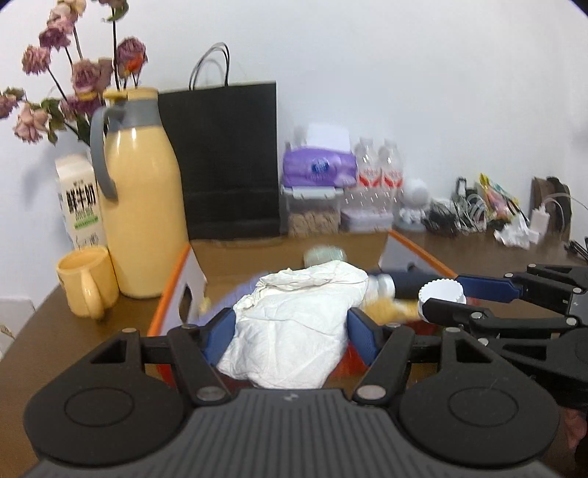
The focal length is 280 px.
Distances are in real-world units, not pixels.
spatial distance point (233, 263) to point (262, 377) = 312 millimetres
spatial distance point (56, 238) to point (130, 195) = 466 millimetres
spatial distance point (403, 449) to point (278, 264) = 397 millimetres
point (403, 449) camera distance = 40 millimetres
